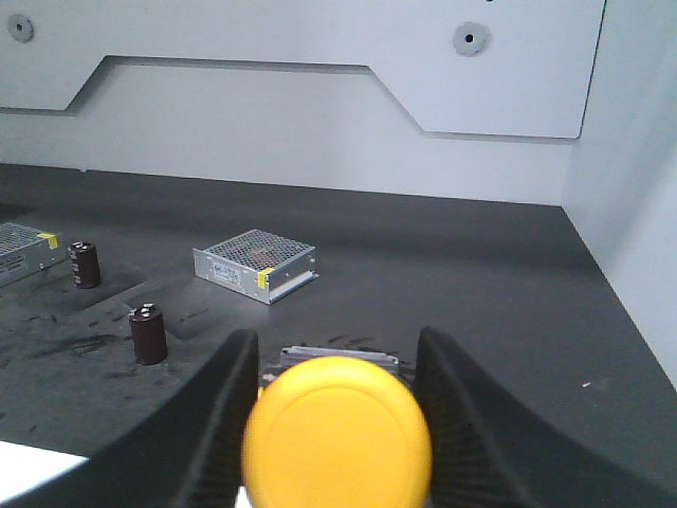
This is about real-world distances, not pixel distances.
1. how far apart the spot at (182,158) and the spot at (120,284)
The direct distance between the spot at (182,158) and the spot at (120,284) works out to 50 cm.
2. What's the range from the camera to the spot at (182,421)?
The distance from the camera to the spot at (182,421) is 8 cm.
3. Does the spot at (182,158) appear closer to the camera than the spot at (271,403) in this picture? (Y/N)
N
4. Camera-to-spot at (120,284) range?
Relative to the camera, the spot at (120,284) sits at a depth of 66 cm.
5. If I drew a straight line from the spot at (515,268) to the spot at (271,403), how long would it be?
The 3D distance between the spot at (515,268) and the spot at (271,403) comes to 68 cm.
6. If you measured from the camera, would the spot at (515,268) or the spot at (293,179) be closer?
The spot at (515,268) and the spot at (293,179) differ in depth, and the closer of them is the spot at (515,268).
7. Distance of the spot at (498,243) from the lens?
The spot at (498,243) appears at a camera distance of 81 cm.
